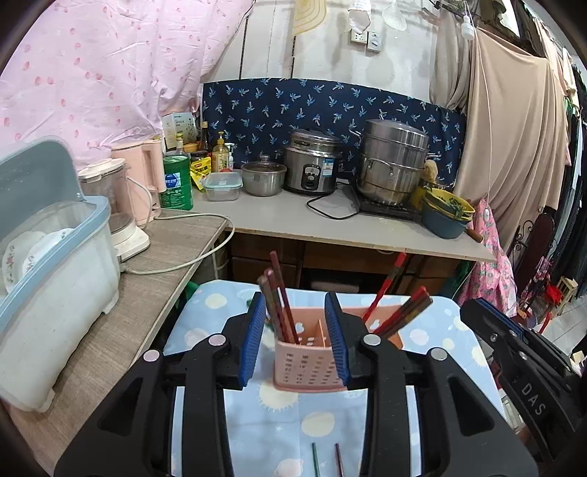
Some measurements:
<question>Compute the depth of the spot at [288, 159] in camera coordinates.</question>
<answer>roughly 89.9 cm</answer>
<question>Measure the straight-line distance from the spot at [357, 335] to the spot at [326, 394].</question>
<answer>roughly 30.5 cm</answer>
<question>For this photo, is the spot at [481, 257] or the spot at [326, 394] closer to the camera?</question>
<answer>the spot at [326, 394]</answer>
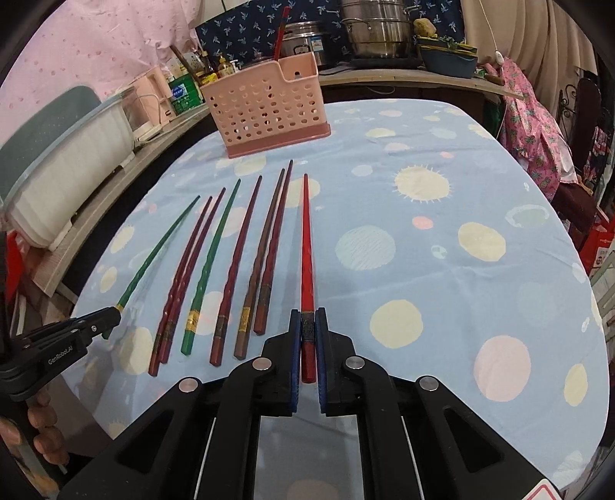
<question>Compute the depth of the spot at [398, 326] in camera coordinates.</question>
<answer>roughly 14.4 cm</answer>
<question>Measure the straight-line distance from the spot at [132, 142] to the spot at [406, 77].</question>
<answer>roughly 80.0 cm</answer>
<question>For this photo, is the spot at [132, 142] or the spot at [406, 77] closer to the camera?</question>
<answer>the spot at [132, 142]</answer>
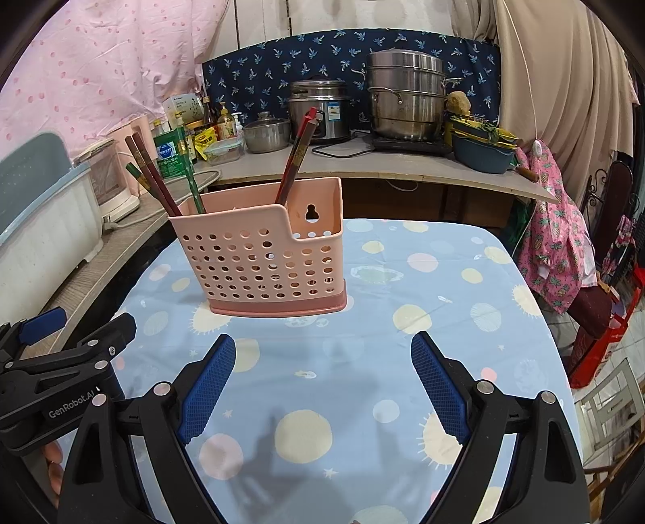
<question>Compute the depth of the spot at [301, 473] in camera coordinates.</question>
<answer>roughly 16.2 cm</answer>
<question>Measure the straight-line distance from the spot at [207, 294] to the spot at [161, 128].</question>
<answer>roughly 96.4 cm</answer>
<question>For this photo, is the spot at [288, 70] or the spot at [321, 185] closer to the camera?</question>
<answer>the spot at [321, 185]</answer>
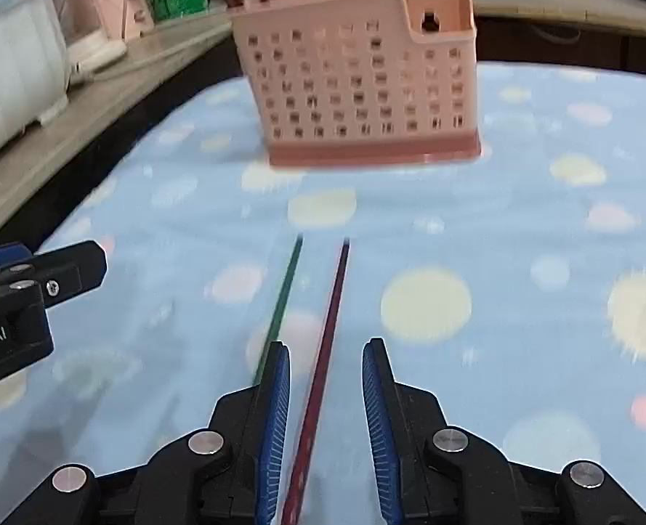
<question>Compute the depth of the spot at [625, 449] in camera coordinates.</question>
<answer>roughly 16.3 cm</answer>
<question>Measure the straight-line distance from the spot at [548, 9] to the spot at [511, 10].</question>
<answer>roughly 6.3 cm</answer>
<question>For this photo, is the spot at [431, 456] or the spot at [281, 232] closer to the camera?</question>
<answer>the spot at [431, 456]</answer>
